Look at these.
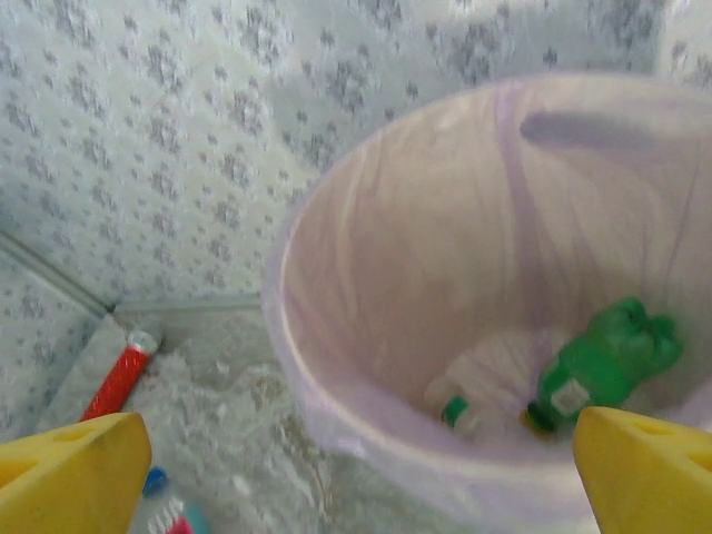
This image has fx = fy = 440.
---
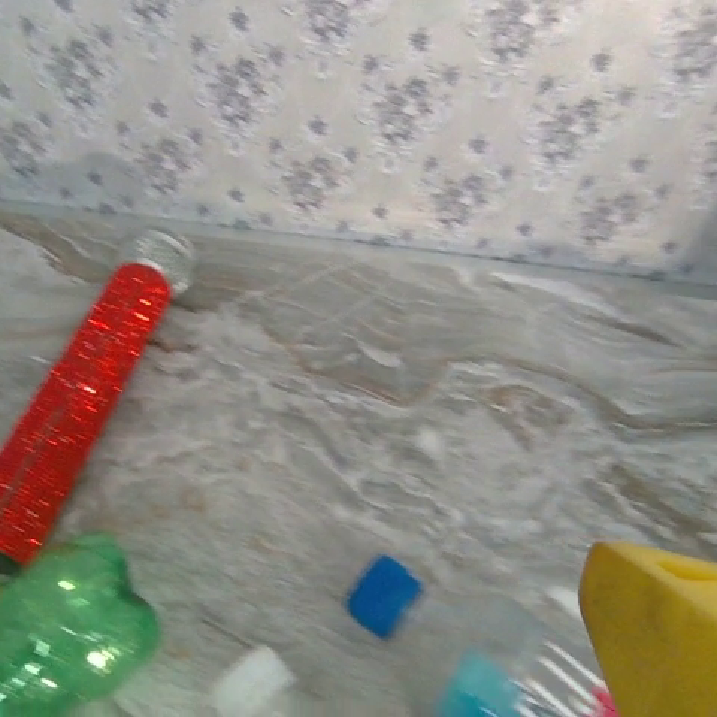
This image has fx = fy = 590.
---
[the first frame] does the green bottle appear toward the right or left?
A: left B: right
B
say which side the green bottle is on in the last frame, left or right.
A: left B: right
A
